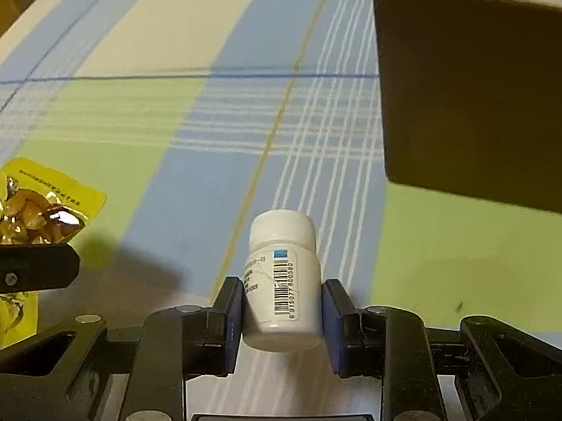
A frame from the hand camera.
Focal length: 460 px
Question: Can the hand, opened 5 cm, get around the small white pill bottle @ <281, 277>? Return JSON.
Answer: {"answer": true}

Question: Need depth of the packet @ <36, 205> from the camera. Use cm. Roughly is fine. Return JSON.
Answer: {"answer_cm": 19}

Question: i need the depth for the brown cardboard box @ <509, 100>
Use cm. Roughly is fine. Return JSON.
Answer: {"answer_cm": 18}

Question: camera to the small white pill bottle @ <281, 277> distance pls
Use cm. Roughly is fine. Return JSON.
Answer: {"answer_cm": 13}

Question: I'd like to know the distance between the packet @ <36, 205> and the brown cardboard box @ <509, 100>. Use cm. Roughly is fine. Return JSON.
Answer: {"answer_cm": 21}

